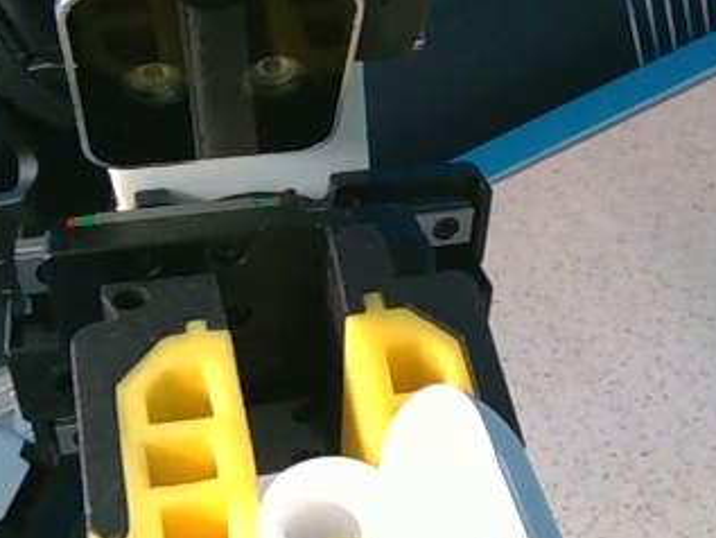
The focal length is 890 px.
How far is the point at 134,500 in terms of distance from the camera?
135 mm

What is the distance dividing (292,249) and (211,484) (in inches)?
2.18

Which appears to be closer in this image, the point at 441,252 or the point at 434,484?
the point at 434,484

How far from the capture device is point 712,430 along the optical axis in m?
0.522

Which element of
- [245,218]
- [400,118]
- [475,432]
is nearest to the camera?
[475,432]

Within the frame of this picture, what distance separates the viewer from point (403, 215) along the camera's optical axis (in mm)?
180

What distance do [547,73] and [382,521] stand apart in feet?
2.421

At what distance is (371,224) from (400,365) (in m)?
0.030

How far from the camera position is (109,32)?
0.125 meters

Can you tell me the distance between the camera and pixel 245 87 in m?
0.141

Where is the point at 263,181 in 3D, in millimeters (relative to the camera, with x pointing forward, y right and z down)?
(188, -20, -18)

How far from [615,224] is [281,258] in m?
0.546

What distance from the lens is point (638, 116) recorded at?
0.766m

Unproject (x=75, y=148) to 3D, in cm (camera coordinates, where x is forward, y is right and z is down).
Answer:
(25.6, -8.0, -3.4)

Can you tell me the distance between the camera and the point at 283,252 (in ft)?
0.583

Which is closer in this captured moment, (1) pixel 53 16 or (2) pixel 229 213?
(2) pixel 229 213

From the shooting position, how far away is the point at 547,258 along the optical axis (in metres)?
0.679

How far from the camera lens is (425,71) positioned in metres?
0.779

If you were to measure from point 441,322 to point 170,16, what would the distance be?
7.0 centimetres

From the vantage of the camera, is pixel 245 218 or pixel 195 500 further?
pixel 245 218

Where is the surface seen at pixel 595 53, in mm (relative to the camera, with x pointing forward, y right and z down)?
(814, 223, -203)

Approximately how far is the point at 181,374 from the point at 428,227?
2.57 inches

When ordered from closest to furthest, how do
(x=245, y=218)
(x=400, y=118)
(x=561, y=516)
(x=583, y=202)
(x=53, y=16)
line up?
(x=245, y=218), (x=53, y=16), (x=561, y=516), (x=583, y=202), (x=400, y=118)
